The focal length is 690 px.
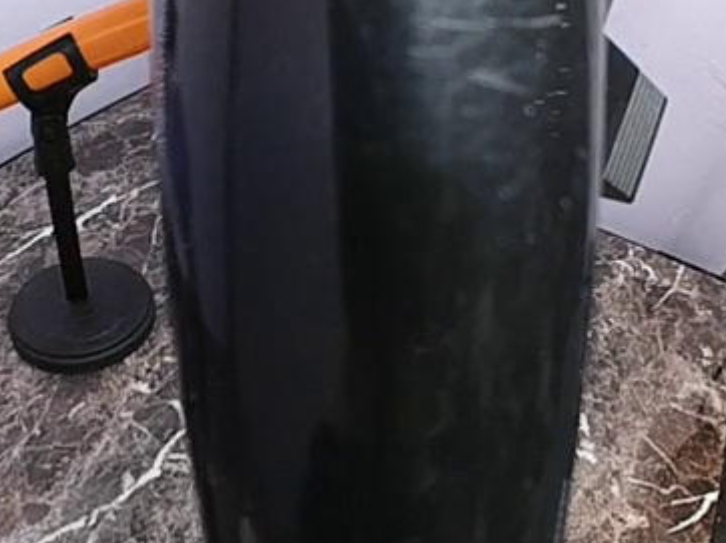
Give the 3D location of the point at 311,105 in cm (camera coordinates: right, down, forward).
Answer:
(-0.4, -1.1, 4.7)

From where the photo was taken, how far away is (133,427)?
0.412 metres

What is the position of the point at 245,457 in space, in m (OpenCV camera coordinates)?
(-0.010, 0.015, 0.055)

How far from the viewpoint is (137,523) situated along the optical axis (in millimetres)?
359

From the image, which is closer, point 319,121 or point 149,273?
point 319,121

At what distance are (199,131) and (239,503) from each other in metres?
0.032

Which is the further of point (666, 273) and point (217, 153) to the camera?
point (666, 273)

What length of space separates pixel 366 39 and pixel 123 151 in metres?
0.688

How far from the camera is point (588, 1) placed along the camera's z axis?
0.051m

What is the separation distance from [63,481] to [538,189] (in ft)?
1.305

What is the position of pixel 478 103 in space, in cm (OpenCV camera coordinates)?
(0.8, -1.2, 4.8)

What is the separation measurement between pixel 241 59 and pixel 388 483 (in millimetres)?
34

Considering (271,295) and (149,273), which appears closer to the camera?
(271,295)

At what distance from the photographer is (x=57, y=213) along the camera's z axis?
1.362 ft

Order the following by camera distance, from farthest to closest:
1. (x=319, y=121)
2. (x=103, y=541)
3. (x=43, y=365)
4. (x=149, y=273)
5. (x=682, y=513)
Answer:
(x=149, y=273)
(x=43, y=365)
(x=682, y=513)
(x=103, y=541)
(x=319, y=121)

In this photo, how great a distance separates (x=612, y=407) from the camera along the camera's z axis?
1.530ft

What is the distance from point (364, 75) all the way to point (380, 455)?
0.094ft

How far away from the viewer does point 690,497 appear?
40.7cm

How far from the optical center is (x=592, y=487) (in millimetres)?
411

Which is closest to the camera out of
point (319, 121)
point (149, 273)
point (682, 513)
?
point (319, 121)

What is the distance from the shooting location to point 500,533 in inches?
2.27

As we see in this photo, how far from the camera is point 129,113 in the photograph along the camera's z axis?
746 mm

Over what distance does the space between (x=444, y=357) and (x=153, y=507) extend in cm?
36.5
